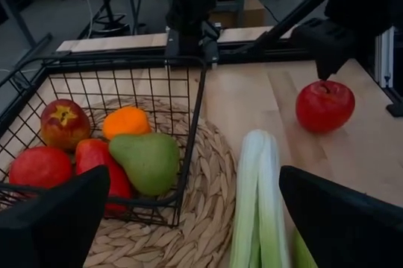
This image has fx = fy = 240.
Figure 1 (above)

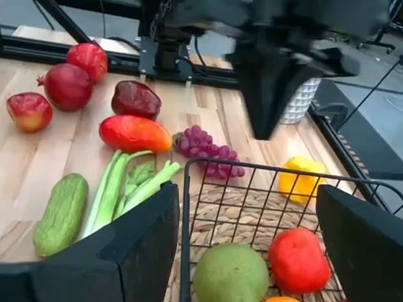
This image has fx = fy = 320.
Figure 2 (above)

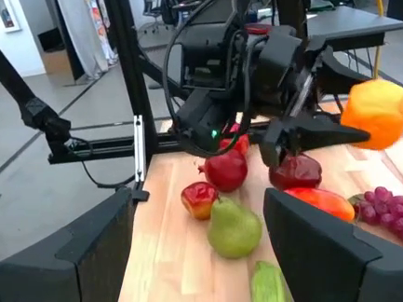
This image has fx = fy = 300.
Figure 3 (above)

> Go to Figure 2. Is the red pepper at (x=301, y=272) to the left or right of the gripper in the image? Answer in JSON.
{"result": "right"}
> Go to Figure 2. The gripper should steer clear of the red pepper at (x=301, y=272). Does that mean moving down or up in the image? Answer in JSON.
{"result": "up"}
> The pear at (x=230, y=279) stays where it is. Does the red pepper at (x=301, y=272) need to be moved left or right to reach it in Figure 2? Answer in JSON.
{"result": "left"}
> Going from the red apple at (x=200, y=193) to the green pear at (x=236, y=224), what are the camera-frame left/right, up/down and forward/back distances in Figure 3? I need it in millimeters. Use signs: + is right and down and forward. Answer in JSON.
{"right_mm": 41, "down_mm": 29, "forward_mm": -87}
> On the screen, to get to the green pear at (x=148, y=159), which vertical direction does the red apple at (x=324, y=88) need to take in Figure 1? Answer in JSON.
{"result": "down"}
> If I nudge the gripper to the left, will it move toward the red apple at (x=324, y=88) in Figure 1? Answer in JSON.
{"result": false}
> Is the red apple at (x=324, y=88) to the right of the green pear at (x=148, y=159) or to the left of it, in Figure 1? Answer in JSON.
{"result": "right"}
